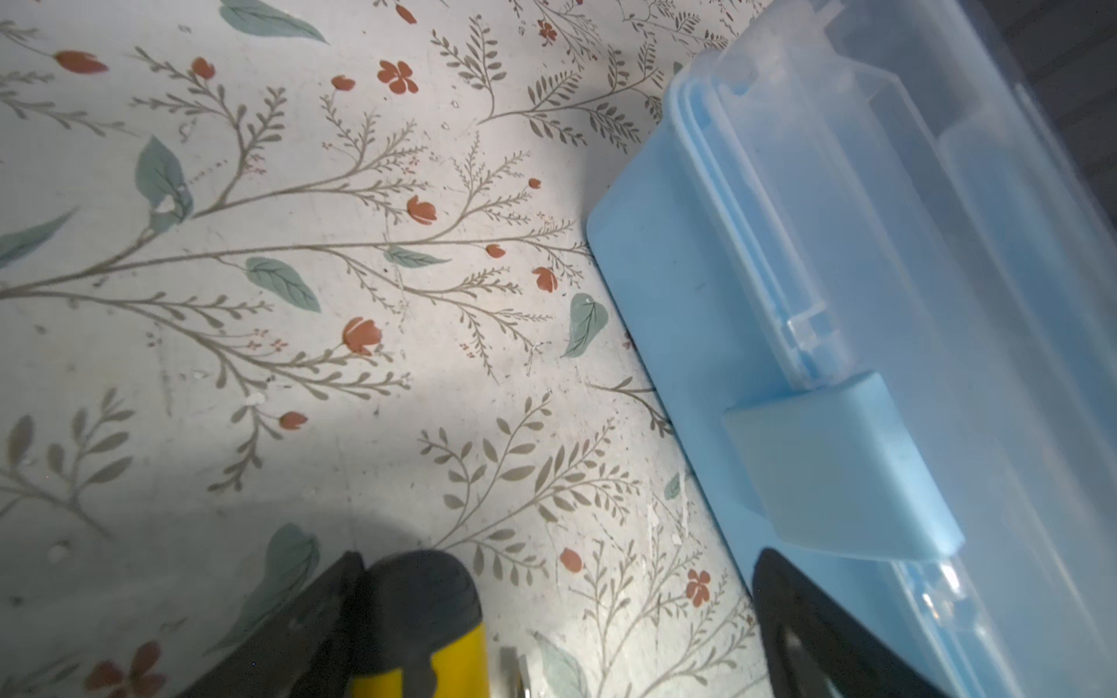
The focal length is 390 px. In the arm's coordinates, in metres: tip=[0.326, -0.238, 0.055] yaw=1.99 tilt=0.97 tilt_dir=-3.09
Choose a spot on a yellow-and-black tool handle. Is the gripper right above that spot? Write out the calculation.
Yellow-and-black tool handle: pixel (423, 623)
Going straight down, the gripper lands at: (495, 564)
Gap right in the image ~ -0.027 m
Gap up in the image ~ -0.010 m
Image right, in the arm's axes = (cos(yaw), sin(yaw)) = (cos(1.99), sin(1.99)) = (-0.407, 0.913)
Image up, in the arm's axes = (-sin(yaw), cos(yaw)) = (-0.913, -0.407)
Move = gap right * image right + gap up * image up = -0.027 * (-0.407, 0.913) + (-0.010) * (-0.913, -0.407) = (0.020, -0.021) m
Target = tip + move = (0.326, -0.238) + (0.020, -0.021) = (0.346, -0.259) m
Length of the move = sqrt(0.020**2 + (-0.021)**2) = 0.029 m
Lined up (within 0.02 m)? 0.029 >= 0.02, so no
